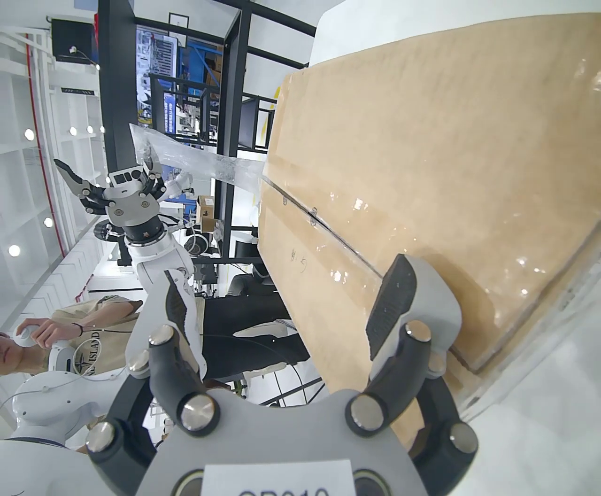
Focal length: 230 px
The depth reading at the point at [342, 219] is 15.9 cm.
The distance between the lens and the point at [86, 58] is 216.0 cm.
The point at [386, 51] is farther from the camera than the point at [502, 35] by 4.3 cm.
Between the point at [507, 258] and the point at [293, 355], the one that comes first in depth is the point at [507, 258].
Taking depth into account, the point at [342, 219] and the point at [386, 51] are 9.9 cm apart.
